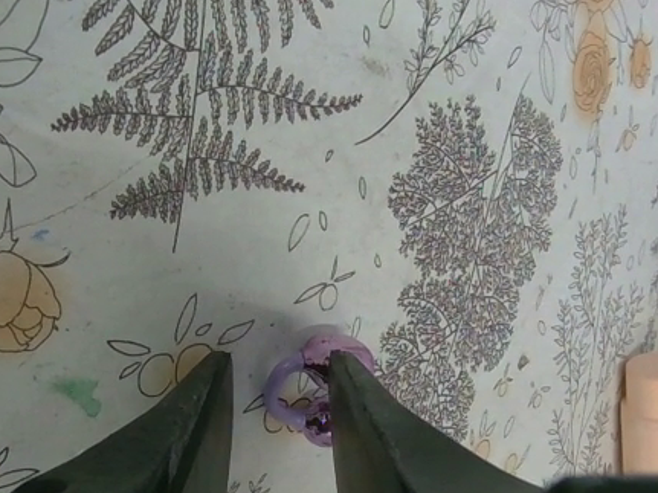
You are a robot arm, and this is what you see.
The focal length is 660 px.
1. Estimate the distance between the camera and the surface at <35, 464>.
12.2 cm
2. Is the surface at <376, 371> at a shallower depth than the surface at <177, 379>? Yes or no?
no
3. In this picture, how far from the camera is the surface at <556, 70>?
23.0 cm
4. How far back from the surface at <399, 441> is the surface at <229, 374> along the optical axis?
4.7 cm
